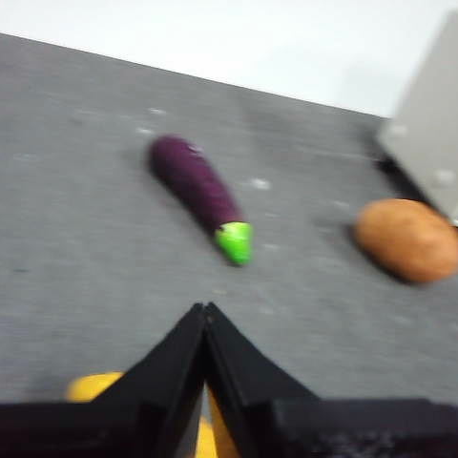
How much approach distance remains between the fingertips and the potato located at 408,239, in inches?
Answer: 9.1
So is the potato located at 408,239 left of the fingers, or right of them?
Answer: right
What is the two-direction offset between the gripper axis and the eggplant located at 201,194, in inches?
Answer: 0.1 to the left; 1.1 down
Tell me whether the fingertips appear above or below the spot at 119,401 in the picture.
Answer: above
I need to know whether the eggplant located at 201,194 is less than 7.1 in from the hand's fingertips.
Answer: nope
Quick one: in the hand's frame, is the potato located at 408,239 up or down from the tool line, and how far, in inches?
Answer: 2.5 down
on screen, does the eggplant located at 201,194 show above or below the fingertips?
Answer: above
